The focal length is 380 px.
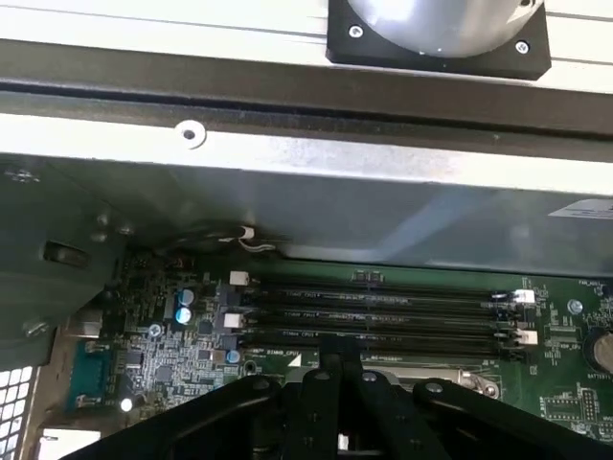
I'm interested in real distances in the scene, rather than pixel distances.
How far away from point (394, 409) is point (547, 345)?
0.15m

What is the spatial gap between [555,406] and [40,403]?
0.25m

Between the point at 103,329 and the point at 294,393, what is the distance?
10.8 cm

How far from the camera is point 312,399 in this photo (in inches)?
3.97

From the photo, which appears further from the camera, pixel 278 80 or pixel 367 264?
pixel 367 264

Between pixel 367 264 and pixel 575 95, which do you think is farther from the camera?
pixel 367 264

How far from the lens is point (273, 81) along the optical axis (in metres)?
0.06

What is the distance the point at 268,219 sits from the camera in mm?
146

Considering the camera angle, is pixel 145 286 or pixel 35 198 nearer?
pixel 35 198

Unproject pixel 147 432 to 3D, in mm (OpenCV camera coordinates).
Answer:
(-36, 44, 84)

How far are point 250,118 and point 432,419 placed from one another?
94mm

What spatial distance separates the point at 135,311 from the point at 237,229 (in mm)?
84

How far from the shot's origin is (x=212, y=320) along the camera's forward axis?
197mm

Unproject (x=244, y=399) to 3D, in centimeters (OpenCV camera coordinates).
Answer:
(-1.6, 4.2, 9.7)

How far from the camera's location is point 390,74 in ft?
0.20

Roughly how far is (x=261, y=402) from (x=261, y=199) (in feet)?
0.20

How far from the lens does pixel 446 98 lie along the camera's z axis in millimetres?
62

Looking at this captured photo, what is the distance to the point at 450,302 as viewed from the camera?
20.5 centimetres

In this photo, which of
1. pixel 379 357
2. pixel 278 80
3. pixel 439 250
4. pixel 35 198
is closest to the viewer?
pixel 278 80

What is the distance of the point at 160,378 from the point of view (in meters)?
0.19

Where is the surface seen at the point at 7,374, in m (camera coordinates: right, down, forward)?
(-0.111, 0.052, 0.138)

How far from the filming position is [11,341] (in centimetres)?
12.4

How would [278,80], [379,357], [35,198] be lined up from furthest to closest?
[379,357] → [35,198] → [278,80]
